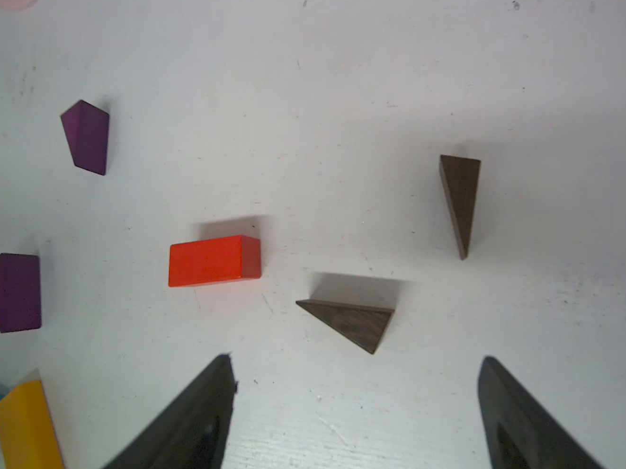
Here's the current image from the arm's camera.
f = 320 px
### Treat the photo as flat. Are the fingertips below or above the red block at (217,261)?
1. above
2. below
2

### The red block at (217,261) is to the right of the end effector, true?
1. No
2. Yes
1

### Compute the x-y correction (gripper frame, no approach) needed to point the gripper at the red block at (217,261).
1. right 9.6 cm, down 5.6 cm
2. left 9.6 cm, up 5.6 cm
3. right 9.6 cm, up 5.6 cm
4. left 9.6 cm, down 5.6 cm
4

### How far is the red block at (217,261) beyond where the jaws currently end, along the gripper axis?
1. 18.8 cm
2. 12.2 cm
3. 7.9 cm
2

